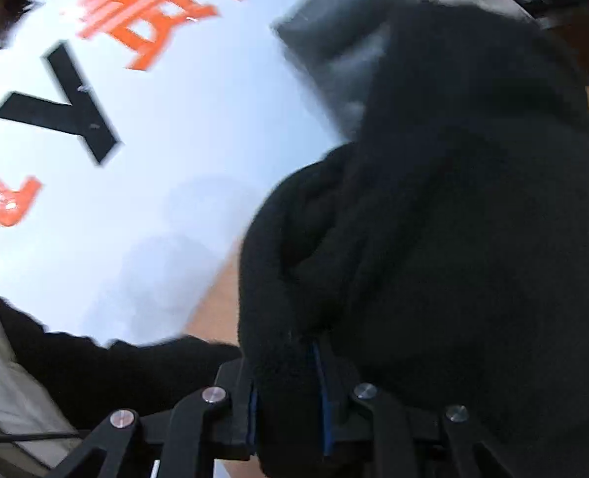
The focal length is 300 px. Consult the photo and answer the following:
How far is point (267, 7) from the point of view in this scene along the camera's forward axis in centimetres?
112.9

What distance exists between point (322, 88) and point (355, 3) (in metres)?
0.38

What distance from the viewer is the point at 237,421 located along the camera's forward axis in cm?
7.4

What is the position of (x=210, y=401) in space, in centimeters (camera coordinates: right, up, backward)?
(-2.4, -4.6, -7.5)

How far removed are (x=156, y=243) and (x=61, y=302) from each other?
322 millimetres

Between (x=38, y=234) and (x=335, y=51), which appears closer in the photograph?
(x=38, y=234)

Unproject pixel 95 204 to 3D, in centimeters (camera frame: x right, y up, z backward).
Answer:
(-54.2, 10.0, -70.2)

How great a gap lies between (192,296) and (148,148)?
46.4cm

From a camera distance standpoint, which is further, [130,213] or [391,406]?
[130,213]

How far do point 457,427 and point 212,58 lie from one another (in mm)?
1211

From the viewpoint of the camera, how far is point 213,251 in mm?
893

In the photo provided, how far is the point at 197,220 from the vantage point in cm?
87.3

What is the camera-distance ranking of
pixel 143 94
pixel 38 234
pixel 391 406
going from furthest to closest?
pixel 143 94 > pixel 38 234 > pixel 391 406

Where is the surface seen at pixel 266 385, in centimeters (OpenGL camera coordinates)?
(-0.9, -4.8, -9.1)

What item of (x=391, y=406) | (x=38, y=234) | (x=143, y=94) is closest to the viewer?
(x=391, y=406)

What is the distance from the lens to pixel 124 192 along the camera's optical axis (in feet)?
2.48

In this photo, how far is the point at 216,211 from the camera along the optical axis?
913mm

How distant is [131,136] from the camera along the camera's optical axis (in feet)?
2.58

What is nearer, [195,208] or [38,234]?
[38,234]

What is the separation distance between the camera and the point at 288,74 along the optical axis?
1147 mm

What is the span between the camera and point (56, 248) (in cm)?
62.2

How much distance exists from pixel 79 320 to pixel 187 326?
1.040 feet

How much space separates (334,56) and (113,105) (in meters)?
0.77
